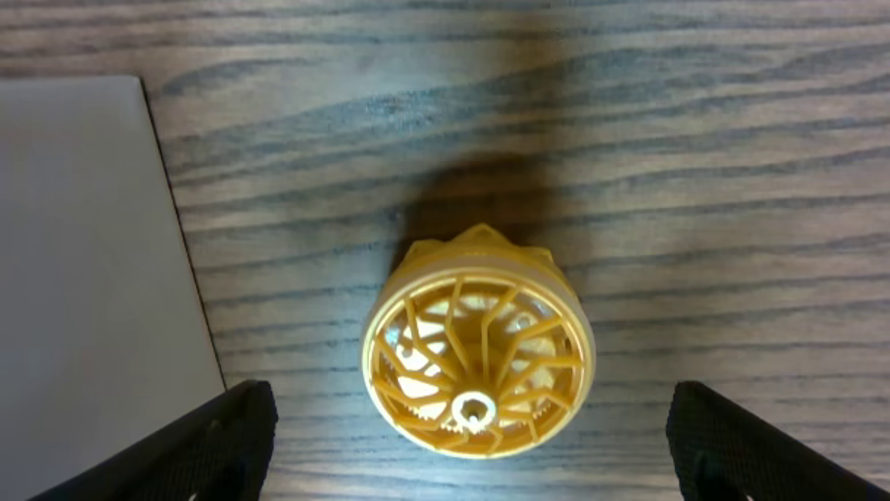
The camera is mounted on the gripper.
How far forward must the end effector still travel before its fingertips draw level with the yellow disc toy?
Along the gripper's pointing direction, the yellow disc toy lies ahead of the fingertips by 0.009m.
Before grasping the yellow disc toy, what lateral and vertical alignment move is needed?
To line the gripper up with the yellow disc toy, it should move 0.003m right and 0.009m up.
